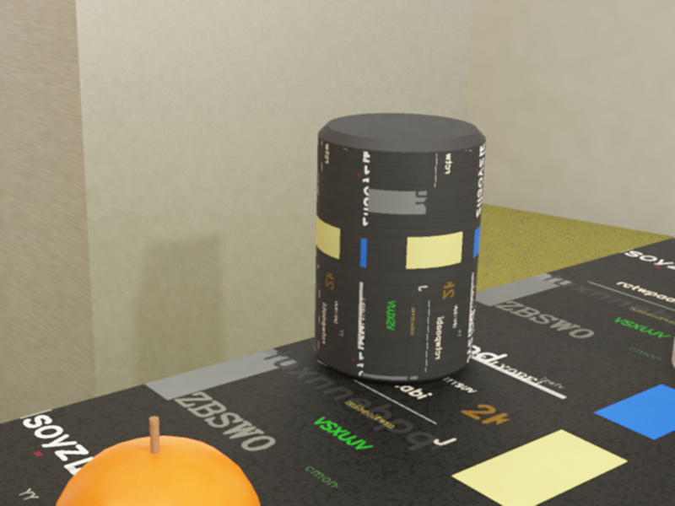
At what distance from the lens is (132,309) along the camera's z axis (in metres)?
1.108

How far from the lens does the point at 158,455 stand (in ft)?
0.922

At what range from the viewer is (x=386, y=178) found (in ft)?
1.399

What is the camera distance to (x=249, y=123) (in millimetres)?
1143

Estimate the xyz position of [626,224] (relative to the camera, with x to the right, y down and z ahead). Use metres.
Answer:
(0.824, -0.081, 2.961)

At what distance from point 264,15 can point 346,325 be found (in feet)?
2.400

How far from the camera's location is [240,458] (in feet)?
1.290

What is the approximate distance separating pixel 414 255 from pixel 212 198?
724 millimetres

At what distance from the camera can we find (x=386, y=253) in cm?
43.6

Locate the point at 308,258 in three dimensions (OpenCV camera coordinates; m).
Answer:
(-0.035, 0.007, 1.245)

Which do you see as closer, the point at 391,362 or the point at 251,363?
the point at 391,362

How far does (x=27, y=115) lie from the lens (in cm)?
112.4

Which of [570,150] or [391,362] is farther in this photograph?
[570,150]

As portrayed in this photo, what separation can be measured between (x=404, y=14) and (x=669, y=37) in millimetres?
1750

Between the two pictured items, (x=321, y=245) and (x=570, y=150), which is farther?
(x=570, y=150)

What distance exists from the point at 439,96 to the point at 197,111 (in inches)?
13.99

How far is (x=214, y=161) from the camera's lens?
112.7 centimetres

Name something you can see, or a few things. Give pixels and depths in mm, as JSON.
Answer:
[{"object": "can", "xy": [397, 246], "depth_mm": 434}]
